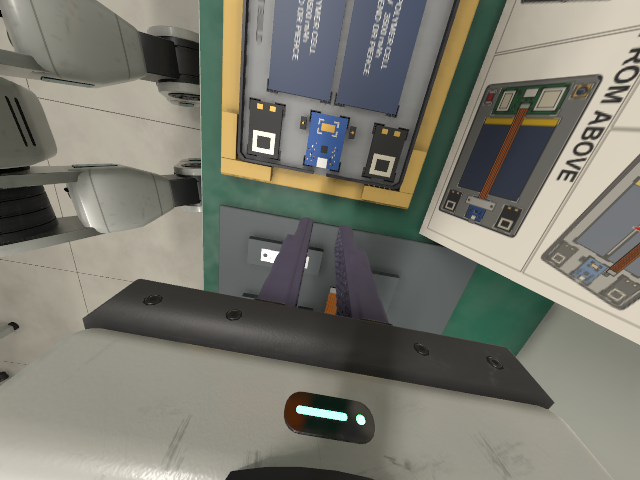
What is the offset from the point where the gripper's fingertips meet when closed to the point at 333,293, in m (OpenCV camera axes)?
(0.013, 0.071, 0.077)

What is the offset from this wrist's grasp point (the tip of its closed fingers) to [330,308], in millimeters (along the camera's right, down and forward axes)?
(10, 93, 86)

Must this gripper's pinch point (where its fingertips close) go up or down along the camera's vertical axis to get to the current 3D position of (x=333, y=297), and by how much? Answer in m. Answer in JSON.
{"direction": "down", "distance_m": 0.077}

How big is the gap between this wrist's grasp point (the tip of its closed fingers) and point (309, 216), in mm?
54

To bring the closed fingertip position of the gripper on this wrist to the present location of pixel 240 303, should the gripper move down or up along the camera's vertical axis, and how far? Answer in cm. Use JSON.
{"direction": "down", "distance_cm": 2.6}

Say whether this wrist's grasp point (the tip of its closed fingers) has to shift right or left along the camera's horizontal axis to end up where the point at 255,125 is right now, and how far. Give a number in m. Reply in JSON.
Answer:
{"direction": "left", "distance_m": 0.061}

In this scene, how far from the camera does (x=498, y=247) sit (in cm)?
18.9

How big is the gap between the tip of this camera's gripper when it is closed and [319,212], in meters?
0.051

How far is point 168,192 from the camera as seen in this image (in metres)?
0.511

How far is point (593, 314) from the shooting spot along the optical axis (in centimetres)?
14.6

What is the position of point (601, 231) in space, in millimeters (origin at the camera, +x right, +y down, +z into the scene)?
(172, -5, 142)

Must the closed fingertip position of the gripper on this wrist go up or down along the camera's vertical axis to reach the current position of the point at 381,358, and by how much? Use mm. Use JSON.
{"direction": "down", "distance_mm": 39}

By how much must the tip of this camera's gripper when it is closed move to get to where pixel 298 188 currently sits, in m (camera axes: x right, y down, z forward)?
(-0.025, -0.046, 0.025)

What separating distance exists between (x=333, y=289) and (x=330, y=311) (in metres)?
0.034

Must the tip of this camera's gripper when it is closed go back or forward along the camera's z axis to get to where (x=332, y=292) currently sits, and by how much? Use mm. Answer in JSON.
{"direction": "forward", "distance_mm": 77}

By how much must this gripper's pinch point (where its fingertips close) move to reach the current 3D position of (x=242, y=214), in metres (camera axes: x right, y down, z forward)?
(-0.088, -0.022, 0.044)

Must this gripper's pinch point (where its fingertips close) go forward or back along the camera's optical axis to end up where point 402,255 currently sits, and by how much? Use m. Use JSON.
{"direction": "forward", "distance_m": 0.056}

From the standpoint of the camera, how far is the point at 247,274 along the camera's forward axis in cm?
28.1
